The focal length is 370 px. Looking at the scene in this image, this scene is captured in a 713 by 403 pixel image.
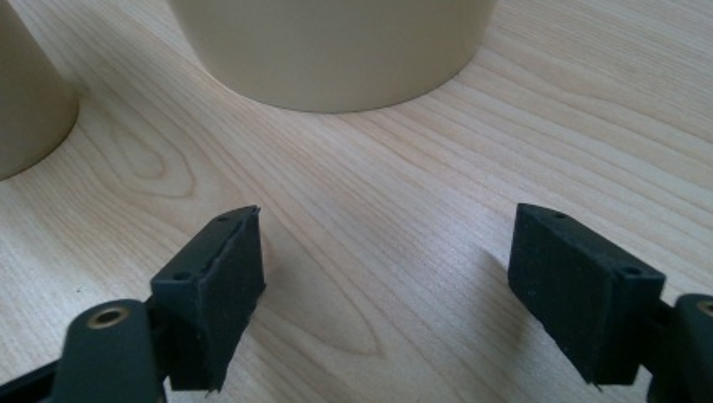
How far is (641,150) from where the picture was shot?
12.6cm

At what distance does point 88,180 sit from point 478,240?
12.7 cm

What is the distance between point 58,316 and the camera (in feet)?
0.32

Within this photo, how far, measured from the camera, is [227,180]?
0.394 ft

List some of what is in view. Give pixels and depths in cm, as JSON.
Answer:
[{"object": "tin", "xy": [337, 51], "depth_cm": 11.1}]

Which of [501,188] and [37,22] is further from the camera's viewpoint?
[37,22]

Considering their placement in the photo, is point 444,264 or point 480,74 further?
point 480,74

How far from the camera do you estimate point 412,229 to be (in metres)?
0.11

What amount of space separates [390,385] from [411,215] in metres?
0.05

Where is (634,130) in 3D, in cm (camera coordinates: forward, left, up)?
(13.0, -10.0, 2.6)

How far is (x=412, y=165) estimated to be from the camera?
12.3 centimetres

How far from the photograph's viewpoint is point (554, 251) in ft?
0.24

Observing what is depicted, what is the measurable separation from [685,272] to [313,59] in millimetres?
126

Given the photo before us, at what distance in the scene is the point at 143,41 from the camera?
15.5 cm

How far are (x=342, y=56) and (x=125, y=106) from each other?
3.40 inches

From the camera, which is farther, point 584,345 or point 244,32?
point 244,32

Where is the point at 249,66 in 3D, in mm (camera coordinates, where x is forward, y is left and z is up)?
(122, 36, 45)

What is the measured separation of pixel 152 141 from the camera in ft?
0.42
